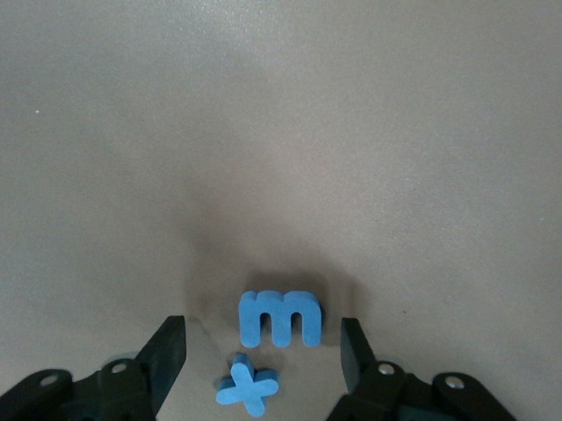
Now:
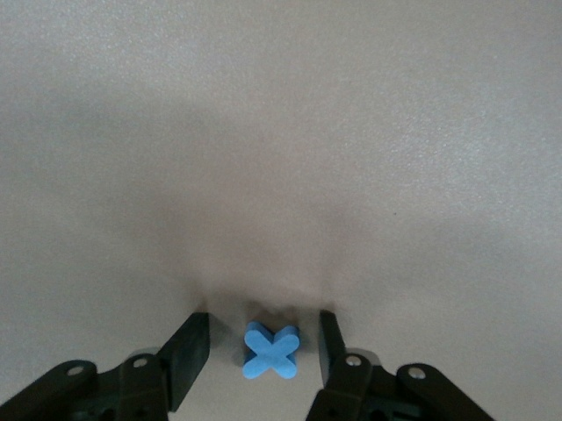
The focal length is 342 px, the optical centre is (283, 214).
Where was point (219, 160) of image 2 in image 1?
[274, 207]
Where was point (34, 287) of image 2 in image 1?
[62, 248]
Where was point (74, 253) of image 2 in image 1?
[111, 233]
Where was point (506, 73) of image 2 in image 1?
[544, 233]
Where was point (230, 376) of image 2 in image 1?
[201, 393]
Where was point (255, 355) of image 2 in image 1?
[234, 386]
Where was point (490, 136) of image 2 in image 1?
[510, 279]
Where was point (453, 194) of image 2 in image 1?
[460, 314]
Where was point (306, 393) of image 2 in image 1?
out of view
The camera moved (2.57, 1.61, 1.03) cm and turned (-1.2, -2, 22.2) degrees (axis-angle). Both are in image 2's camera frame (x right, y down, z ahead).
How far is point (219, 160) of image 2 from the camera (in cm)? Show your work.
In image 1: (274, 207)
Lens distortion: small
Corrected for the turn = (274, 207) rotated by (1.2, 2, -22.2) degrees = (282, 202)
Shift in x = 282 - 219 = 63 px
Pixels from centre = 282 - 283 = -1 px
Depth = (focal length * move right - pixels from centre * move ahead) / shift = (342 * 2.57 - (-1) * 1.03) / 63 = (878.94 - (-1.03)) / 63 = 879.97 / 63 = 14.0 cm
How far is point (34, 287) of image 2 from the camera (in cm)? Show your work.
In image 1: (62, 248)
Lens distortion: small
Corrected for the turn = (62, 248) rotated by (1.2, 2, -22.2) degrees = (106, 317)
Shift in x = 106 - 34 = 72 px
Pixels from centre = 106 - 283 = -177 px
Depth = (focal length * move right - pixels from centre * move ahead) / shift = (342 * 2.57 - (-177) * 1.03) / 72 = (878.94 - (-182.31)) / 72 = 1061.25 / 72 = 14.7 cm
